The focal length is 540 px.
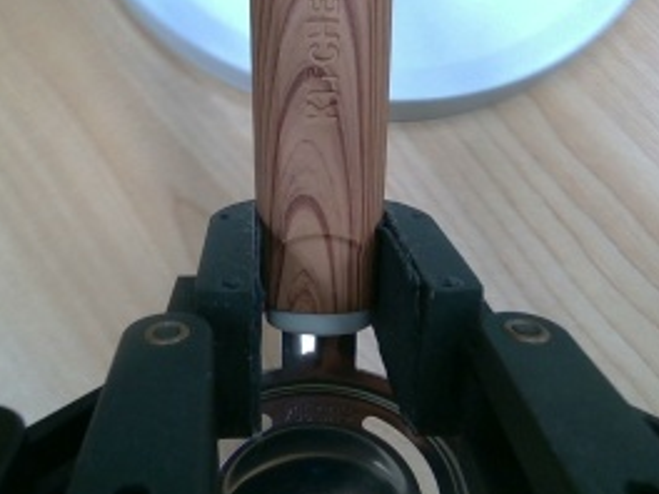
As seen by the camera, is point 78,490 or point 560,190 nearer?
point 78,490

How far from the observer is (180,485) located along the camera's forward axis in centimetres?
4.9

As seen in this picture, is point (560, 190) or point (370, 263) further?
point (560, 190)

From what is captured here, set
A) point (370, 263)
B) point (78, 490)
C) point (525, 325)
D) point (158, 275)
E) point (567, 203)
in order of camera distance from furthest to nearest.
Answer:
point (567, 203) → point (158, 275) → point (370, 263) → point (525, 325) → point (78, 490)

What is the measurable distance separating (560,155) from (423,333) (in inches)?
4.85

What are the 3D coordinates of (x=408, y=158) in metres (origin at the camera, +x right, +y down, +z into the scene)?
(0.024, -0.028, 0.172)

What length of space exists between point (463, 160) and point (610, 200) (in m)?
0.048

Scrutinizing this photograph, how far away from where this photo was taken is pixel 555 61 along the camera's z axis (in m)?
0.172

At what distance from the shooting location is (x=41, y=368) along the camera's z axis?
0.145 metres

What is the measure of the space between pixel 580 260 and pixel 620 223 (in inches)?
0.74

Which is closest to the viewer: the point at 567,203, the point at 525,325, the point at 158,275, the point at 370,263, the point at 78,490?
the point at 78,490

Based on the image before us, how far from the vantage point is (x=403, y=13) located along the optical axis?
17.2cm

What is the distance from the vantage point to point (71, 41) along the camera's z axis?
0.167 metres

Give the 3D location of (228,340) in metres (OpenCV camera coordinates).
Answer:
(-0.014, 0.013, 0.076)

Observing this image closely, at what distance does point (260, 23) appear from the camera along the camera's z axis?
89 millimetres

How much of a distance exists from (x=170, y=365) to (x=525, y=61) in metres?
0.152

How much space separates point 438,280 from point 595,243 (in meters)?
0.114

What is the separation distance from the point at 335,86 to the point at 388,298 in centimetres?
3.7

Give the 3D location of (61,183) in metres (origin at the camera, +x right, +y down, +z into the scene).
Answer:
(-0.081, -0.019, 0.157)

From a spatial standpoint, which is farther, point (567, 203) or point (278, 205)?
point (567, 203)

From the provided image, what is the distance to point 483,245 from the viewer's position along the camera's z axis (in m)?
0.168

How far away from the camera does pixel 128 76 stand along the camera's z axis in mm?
167

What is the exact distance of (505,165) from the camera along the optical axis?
0.175 m
